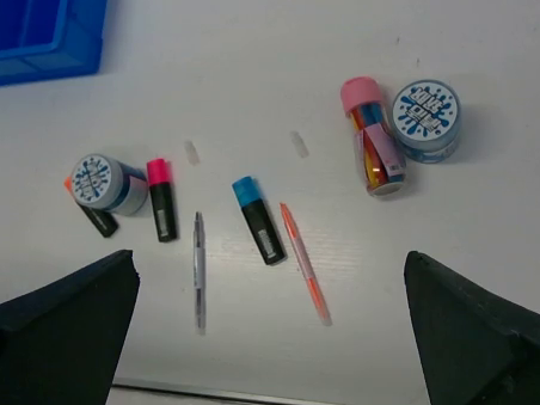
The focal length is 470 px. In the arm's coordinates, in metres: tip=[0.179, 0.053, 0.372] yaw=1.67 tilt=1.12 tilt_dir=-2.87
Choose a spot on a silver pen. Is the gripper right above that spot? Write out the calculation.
Silver pen: pixel (198, 238)
Spot straight below the gripper: (403, 293)
Offset right in the image ≈ -0.239 m
Offset up in the image ≈ 0.066 m
Image right, in the arm's axes = (cos(yaw), sin(yaw)) = (cos(1.67), sin(1.67)) = (-0.099, 0.995)
Image up, in the arm's axes = (-sin(yaw), cos(yaw)) = (-0.995, -0.099)
Move = offset right × image right + offset up × image up = -0.239 × (-0.099, 0.995) + 0.066 × (-0.995, -0.099) = (-0.042, -0.244) m
Target = tip + move = (0.179, 0.053) + (-0.042, -0.244) = (0.137, -0.191) m
Distance to move = √((-0.042)² + (-0.244)²) = 0.248 m
Lined up (within 0.02 m)? 0.248 ≥ 0.02, so no
